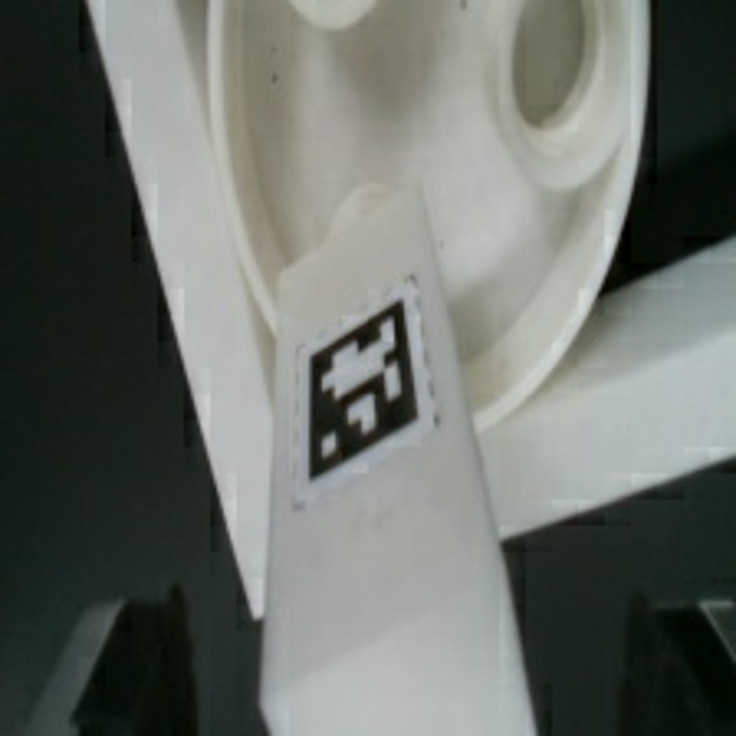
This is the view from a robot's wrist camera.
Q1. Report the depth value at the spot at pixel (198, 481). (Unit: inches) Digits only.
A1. 7.2

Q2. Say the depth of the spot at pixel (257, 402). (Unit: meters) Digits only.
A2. 0.142

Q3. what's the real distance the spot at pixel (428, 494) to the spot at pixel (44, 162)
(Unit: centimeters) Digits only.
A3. 14.4

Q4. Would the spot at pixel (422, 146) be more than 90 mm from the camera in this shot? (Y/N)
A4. Y

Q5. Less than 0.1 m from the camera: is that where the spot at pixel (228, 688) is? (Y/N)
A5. N

